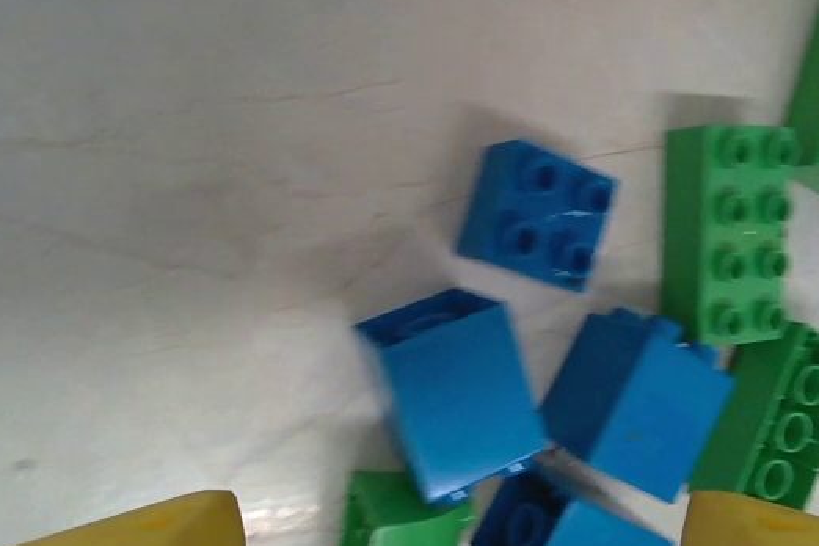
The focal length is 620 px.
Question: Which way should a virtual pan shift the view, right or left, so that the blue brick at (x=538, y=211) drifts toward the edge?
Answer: Left

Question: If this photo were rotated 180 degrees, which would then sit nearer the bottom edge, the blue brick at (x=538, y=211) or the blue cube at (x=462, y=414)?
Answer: The blue brick

